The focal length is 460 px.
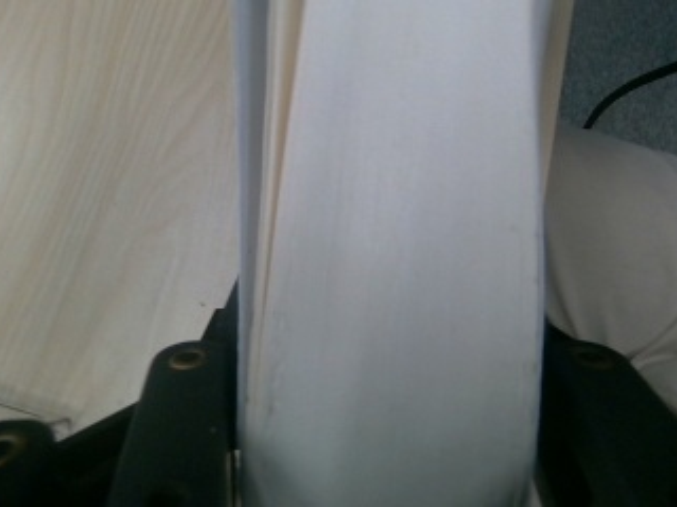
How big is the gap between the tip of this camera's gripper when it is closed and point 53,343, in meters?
0.252

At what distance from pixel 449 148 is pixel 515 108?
0.013 m

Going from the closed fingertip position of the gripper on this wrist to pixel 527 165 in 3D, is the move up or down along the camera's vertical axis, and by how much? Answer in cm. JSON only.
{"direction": "up", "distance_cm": 2.2}

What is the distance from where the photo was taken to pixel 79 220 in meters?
0.298

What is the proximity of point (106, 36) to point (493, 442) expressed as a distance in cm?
37.8

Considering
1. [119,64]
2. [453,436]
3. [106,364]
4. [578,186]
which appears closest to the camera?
[453,436]

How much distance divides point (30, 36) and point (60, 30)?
0.022 metres

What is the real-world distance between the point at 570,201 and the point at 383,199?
1.210 ft

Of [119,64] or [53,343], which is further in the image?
[119,64]

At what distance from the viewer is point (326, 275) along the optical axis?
0.233ft

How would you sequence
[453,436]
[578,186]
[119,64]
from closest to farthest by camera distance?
[453,436] < [119,64] < [578,186]

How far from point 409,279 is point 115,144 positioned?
0.304m

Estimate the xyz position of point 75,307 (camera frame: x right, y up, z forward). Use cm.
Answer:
(-16.8, -3.4, 28.5)

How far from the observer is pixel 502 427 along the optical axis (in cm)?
6.8

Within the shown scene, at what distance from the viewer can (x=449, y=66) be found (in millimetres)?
77

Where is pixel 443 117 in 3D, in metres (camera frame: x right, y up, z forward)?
(0.017, 0.022, 0.075)

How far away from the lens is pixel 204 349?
0.250 ft

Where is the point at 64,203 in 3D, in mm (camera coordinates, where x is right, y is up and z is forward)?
(-184, 33, 300)

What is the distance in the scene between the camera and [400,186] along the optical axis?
0.073m

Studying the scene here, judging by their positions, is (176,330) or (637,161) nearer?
(176,330)

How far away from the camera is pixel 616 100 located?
3.828 feet

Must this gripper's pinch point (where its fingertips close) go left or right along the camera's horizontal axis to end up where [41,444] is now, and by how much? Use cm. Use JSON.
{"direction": "left", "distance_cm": 4.4}

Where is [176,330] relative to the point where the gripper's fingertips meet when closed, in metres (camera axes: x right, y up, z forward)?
(-0.107, -0.041, 0.171)

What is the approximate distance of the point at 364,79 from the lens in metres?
0.077

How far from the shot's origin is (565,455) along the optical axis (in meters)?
0.065

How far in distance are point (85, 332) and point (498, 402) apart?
0.282m

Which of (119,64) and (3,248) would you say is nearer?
(3,248)
